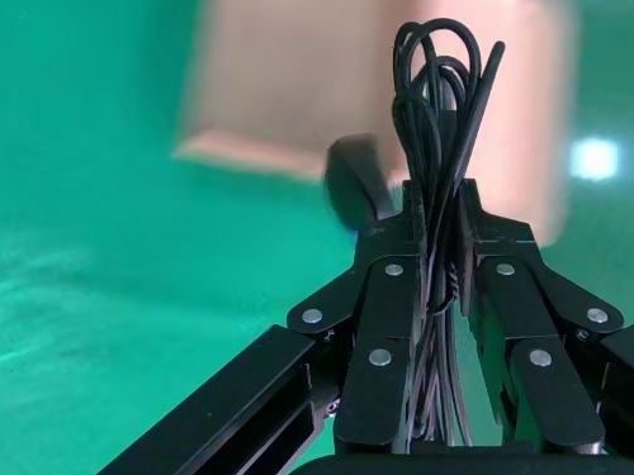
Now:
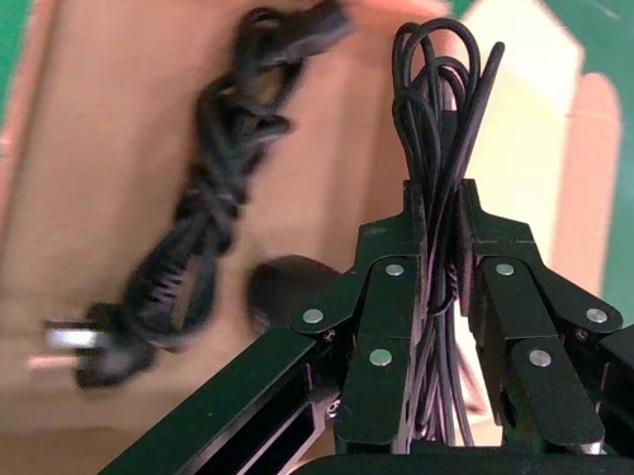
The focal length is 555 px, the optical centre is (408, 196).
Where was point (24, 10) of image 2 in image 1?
out of view
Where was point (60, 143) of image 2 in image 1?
[239, 3]
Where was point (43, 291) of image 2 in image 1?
[233, 76]
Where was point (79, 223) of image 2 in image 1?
[248, 44]
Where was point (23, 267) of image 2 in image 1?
[224, 62]
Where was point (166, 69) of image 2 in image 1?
out of view
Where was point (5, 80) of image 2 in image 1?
out of view
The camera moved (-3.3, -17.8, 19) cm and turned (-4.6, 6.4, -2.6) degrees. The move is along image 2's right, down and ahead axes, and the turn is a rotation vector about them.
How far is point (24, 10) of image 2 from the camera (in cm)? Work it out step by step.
Match in image 1: out of view, so can't triangulate
Estimated depth ≈ 22.3 cm
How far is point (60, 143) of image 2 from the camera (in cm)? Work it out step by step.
Match in image 1: (239, 3)
Lens distortion: small
Corrected for the turn = (239, 3) rotated by (4.6, -6.4, 2.6) degrees = (172, -68)
Disparity in y = -68 - 143 = -211 px
Pixels from centre = -68 - 196 = -264 px
Depth = (focal length * move down - pixels from centre * move ahead) / disparity = (555 * (-17.8) - (-264) * 19) / (-211) = (-9879 - (-5016)) / (-211) = -4863 / (-211) = 23.0 cm
